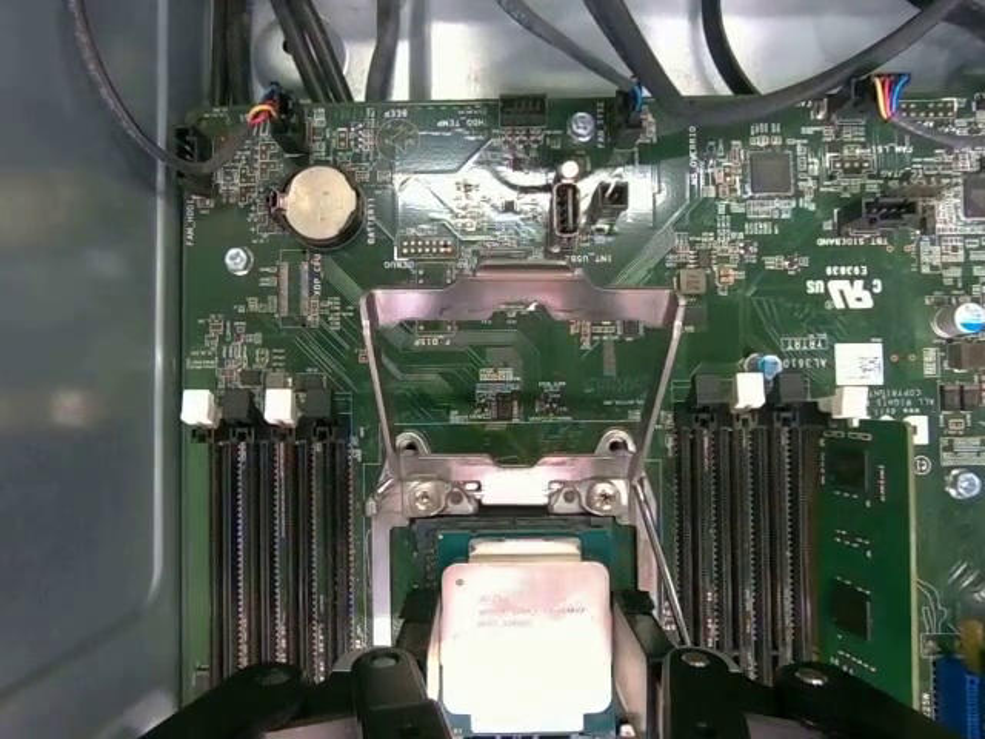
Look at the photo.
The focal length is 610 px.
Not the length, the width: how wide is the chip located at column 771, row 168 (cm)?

1.1 cm

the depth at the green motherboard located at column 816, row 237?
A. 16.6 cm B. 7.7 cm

A.

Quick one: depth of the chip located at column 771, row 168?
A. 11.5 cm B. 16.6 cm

B.

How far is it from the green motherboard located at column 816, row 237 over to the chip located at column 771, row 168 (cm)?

2.3 cm

